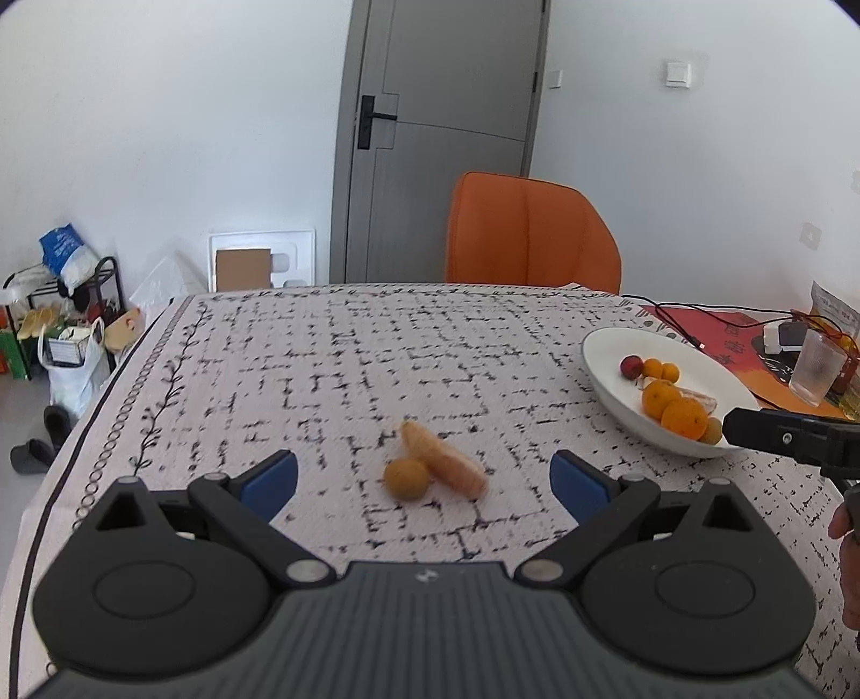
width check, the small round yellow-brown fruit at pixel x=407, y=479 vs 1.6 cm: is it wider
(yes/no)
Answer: yes
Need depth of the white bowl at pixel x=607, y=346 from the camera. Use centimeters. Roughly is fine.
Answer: 39 cm
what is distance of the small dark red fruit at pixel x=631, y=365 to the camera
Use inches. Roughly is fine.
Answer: 15 in
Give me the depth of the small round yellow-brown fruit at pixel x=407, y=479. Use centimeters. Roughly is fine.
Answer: 23 cm
